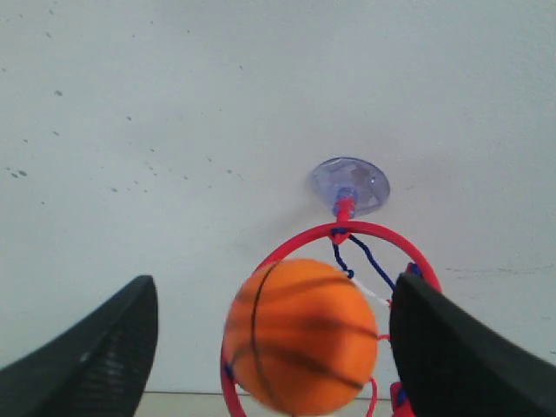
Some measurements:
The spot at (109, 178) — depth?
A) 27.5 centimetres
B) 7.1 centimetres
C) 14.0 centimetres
A)
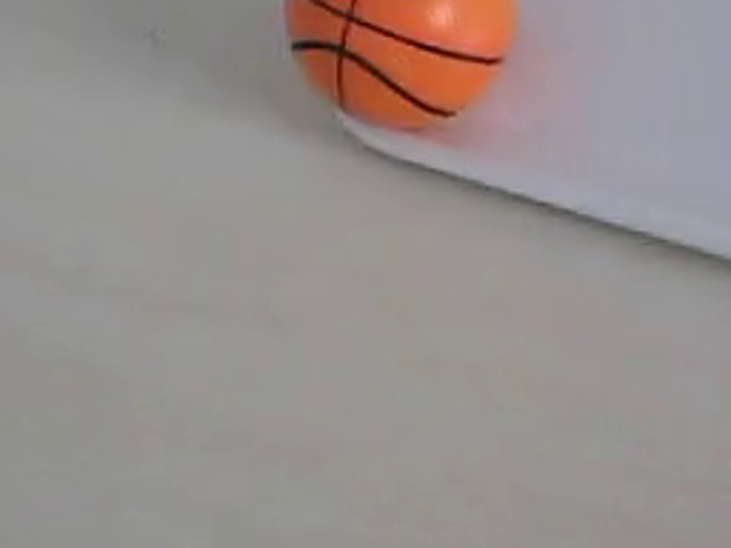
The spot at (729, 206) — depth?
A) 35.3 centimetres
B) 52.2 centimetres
A)
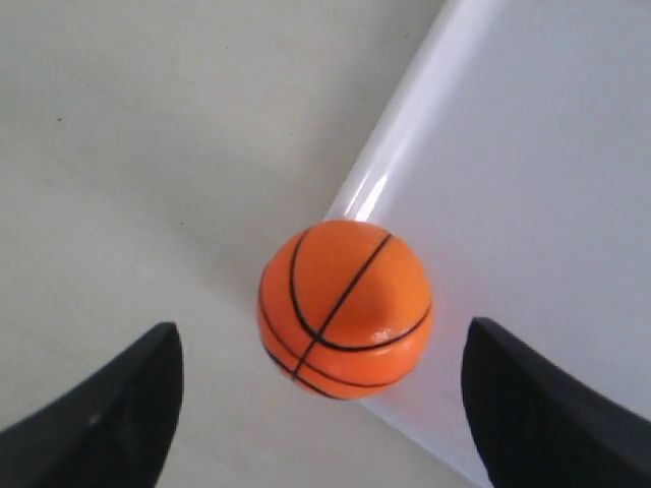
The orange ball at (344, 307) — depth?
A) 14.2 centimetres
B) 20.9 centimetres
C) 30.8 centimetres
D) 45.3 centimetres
A)
